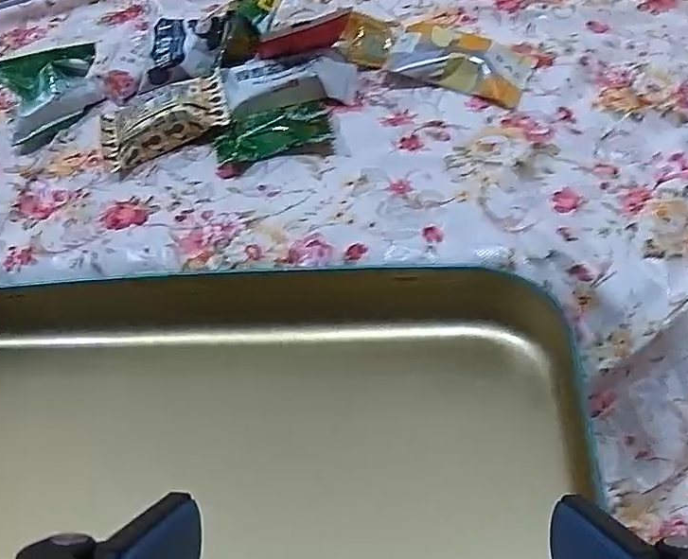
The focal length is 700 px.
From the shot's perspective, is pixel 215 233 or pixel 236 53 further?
pixel 236 53

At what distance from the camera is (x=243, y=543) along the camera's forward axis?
0.795 feet

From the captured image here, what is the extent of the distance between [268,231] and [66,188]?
0.127 meters

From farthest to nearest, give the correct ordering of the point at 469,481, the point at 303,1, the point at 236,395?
the point at 303,1 → the point at 236,395 → the point at 469,481

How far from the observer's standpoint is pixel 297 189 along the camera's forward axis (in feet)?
1.073

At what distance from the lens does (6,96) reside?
428 millimetres

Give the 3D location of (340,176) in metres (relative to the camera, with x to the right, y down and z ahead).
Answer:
(-0.002, -0.049, 0.331)

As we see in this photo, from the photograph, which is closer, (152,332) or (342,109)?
(152,332)

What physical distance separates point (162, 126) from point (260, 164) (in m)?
0.056

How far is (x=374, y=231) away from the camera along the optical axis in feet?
0.979

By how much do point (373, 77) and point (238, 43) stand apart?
3.10 inches

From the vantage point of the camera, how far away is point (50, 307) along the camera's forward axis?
31.3 cm

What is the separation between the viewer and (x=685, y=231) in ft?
0.933

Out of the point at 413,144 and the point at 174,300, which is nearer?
the point at 174,300

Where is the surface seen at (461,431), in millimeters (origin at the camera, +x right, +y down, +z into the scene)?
(45, 58, 263)

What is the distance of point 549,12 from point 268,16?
0.558 ft

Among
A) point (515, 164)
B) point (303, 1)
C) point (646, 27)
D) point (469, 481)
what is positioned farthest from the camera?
point (303, 1)

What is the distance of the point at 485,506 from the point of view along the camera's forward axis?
241 millimetres

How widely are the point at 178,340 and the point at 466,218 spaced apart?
0.449 ft

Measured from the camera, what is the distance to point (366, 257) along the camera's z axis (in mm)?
292

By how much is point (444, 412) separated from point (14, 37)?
444 millimetres

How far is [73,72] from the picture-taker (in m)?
0.394

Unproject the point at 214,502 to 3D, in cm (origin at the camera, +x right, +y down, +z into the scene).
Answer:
(-5.0, 8.4, 25.5)
